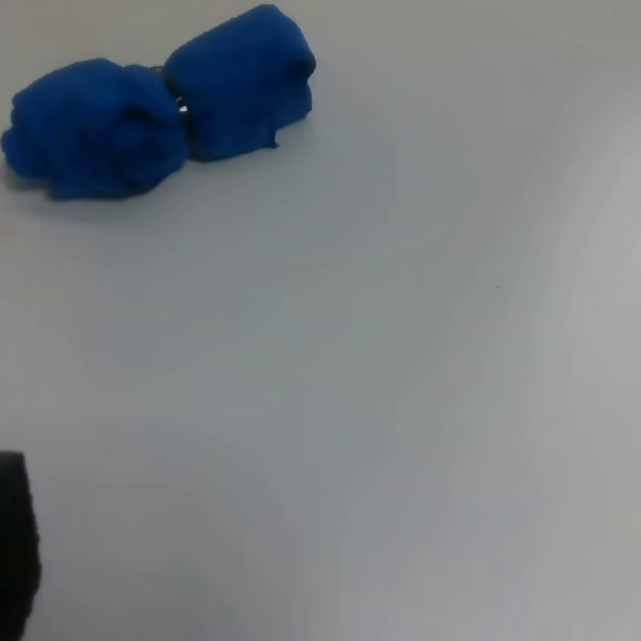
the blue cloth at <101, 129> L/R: Left.
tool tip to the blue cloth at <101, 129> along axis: 0.329m.
